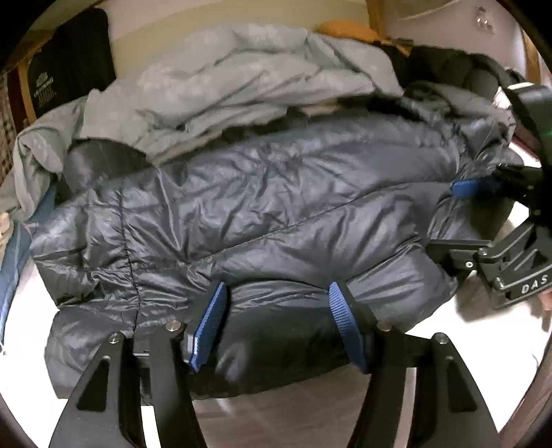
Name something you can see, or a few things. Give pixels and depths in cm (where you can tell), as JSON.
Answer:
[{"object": "dark navy puffer jacket", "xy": [258, 213]}, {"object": "light grey garment", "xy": [224, 85], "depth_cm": 40.1}, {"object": "black bag", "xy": [72, 59]}]

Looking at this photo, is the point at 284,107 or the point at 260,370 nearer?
the point at 260,370

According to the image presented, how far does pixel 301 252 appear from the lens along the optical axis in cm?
12.1

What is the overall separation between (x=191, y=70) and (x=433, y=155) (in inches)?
23.27

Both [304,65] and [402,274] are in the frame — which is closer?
[402,274]

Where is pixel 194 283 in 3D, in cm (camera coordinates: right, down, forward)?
(-5.1, 3.4, 12.5)

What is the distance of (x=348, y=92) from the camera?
18.87 inches

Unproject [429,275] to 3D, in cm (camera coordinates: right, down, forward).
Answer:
(9.5, 2.8, 10.2)

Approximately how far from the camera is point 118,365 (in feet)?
0.152

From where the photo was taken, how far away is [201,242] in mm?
134

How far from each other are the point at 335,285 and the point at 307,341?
33mm

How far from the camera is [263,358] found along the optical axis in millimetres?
88

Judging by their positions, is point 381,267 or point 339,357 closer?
point 339,357

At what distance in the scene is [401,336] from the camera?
63 millimetres

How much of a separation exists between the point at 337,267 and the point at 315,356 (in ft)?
0.173

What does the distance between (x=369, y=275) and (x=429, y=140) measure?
17.5cm

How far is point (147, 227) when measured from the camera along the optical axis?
0.134m

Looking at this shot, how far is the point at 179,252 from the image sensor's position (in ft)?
0.436
